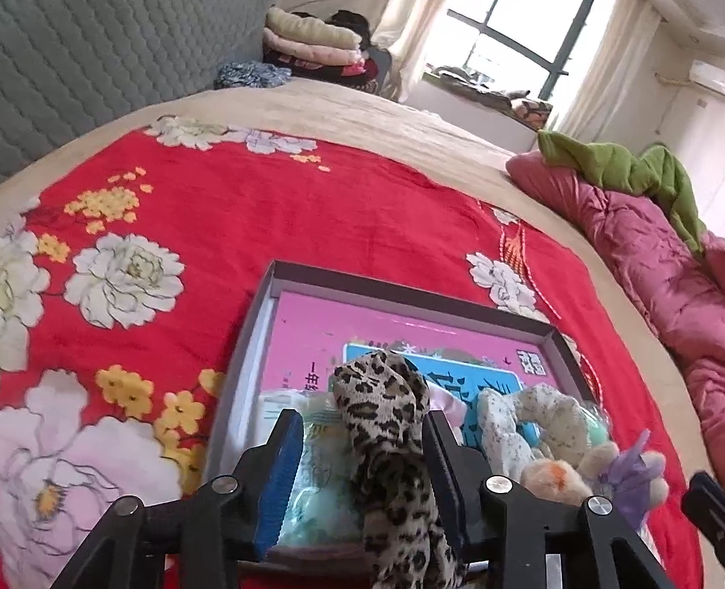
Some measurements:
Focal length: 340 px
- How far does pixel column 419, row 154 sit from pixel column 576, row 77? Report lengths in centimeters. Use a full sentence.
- The real-world distance between pixel column 576, row 77 and pixel column 419, row 154 is approximately 275.4 cm.
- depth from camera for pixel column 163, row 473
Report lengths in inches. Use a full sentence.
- From the viewpoint of this photo, pixel column 163, row 473 is 5.8 in away.
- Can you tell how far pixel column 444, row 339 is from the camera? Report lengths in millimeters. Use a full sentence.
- Along the camera's viewing axis, pixel column 444, row 339 is 310 mm out.
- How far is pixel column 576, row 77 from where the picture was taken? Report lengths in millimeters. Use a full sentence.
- The camera sees pixel column 576, row 77 at a depth of 2185 mm.
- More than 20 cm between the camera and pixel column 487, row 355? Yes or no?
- yes
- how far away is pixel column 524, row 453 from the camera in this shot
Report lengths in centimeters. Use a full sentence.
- Looking through the camera, pixel column 524, row 453 is about 20.0 cm away.
